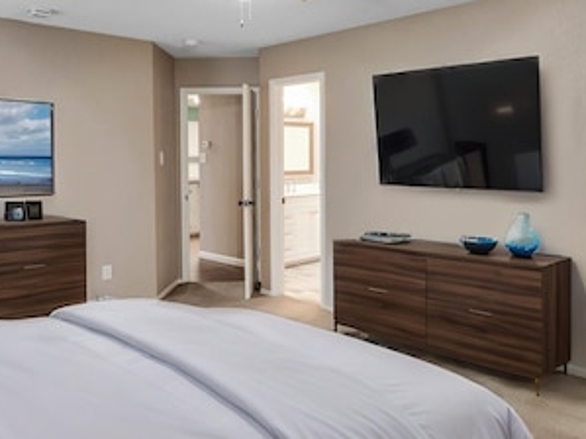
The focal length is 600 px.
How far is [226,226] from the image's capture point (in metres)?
7.54

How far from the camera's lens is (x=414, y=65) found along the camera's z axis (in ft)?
14.4

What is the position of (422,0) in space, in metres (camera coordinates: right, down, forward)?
(0.89, -1.49, 3.96)

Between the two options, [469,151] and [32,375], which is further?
[469,151]

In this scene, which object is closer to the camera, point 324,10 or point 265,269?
point 324,10

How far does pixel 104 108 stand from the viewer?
16.8ft

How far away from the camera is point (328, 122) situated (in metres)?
5.13

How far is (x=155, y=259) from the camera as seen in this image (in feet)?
18.2

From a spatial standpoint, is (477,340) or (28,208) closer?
(477,340)

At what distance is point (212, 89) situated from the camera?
6116 mm

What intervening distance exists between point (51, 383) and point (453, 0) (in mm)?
3416

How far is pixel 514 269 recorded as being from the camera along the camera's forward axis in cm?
339

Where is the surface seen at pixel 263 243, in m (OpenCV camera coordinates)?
(-0.27, 0.22, 5.96)

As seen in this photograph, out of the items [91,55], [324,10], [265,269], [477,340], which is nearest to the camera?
[477,340]

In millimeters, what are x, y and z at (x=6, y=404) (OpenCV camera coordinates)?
(-722, 463, 1633)

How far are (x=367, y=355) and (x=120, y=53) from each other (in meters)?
3.99

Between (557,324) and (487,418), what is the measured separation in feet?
6.07

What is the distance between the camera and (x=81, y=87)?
4.99 m

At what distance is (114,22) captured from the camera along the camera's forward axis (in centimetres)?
464

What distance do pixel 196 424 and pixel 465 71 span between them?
3185mm

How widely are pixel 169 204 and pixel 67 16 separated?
210 cm

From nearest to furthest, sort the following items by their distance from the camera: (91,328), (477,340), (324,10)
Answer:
1. (91,328)
2. (477,340)
3. (324,10)

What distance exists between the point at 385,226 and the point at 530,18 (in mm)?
1892
